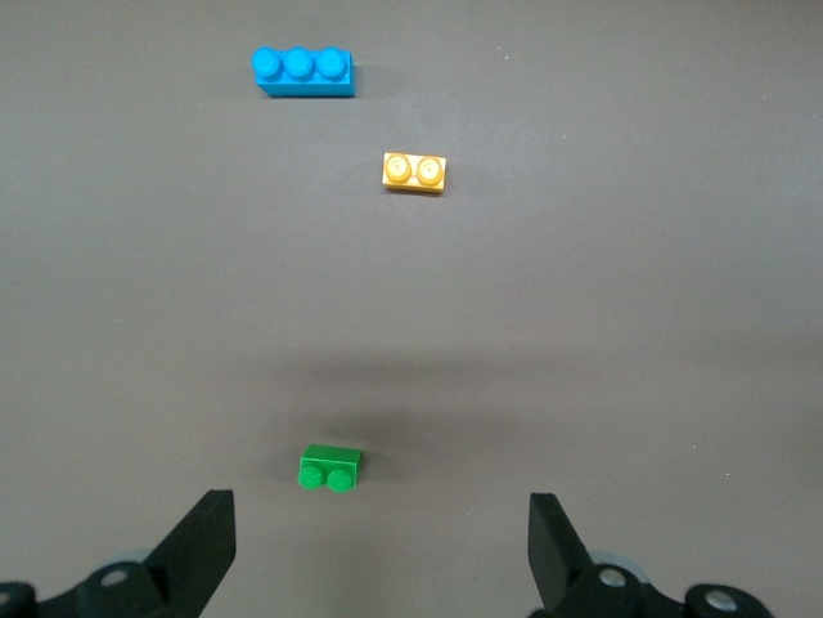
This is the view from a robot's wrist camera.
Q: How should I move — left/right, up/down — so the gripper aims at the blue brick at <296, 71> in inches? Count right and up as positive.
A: (-4.1, 10.5)
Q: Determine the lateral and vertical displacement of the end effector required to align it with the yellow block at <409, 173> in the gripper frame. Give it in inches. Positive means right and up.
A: (0.2, 6.8)
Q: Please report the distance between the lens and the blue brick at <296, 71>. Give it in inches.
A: 18.6
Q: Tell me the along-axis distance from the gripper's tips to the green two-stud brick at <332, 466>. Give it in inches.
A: 14.5
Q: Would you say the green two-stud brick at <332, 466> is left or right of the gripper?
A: left
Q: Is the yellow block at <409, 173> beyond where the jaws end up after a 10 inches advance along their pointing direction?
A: yes
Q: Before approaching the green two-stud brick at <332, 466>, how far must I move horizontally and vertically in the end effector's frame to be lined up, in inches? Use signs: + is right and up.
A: (-3.2, -5.4)
